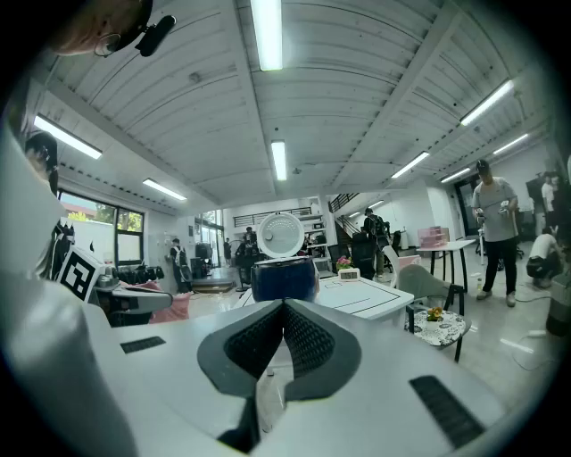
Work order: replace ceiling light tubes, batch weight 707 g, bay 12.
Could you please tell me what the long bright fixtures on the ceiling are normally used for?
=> They are normally used for lighting a room.
How distant is the point seen at (284, 278) from the spot at (173, 211)?
=> Approx. 17 ft.
For the log: distance between the spot at (273, 197) and the spot at (326, 178)?
=> Approx. 6 ft.
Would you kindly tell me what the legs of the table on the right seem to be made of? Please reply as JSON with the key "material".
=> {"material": "metal"}
depth of the spot at (197, 134)
=> Approx. 5 ft.
How far off is the spot at (197, 134) from the spot at (379, 145)?
=> Approx. 11 ft.
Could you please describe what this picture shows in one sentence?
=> A wide-angle view over a gripper's dark, textured jaws shows a dark blue object with a round pale piece above it, in a bright workshop-like room with tables, chairs and several people.
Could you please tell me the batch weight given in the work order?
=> It is 707 g.
